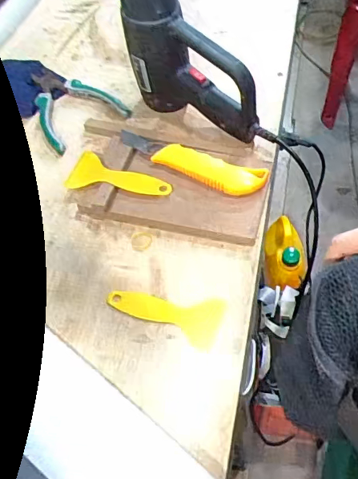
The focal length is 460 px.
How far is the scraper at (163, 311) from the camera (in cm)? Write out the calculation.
Edges: (107, 303), (224, 313)
Actual size across the line of sight: about 11.9 cm
Size in the image = sqrt((224 - 107)^2 + (313 - 303)^2) = 117 px
Distance = focal length * actual size / size in the image = 460 * 11.9 / 117 = 46.8 cm
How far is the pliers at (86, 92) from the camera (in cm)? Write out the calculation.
Edges: (36, 111), (131, 111)
Actual size across the line of sight: about 12.5 cm
Size in the image = 131 - 36 = 95 px
Distance = focal length * actual size / size in the image = 460 * 12.5 / 95 = 60.5 cm
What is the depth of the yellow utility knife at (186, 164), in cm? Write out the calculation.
Edges: (120, 138), (267, 180)
Actual size across the line of sight: about 17.9 cm
Size in the image = sqrt((267 - 120)^2 + (180 - 138)^2) = 153 px
Distance = focal length * actual size / size in the image = 460 * 17.9 / 153 = 53.8 cm
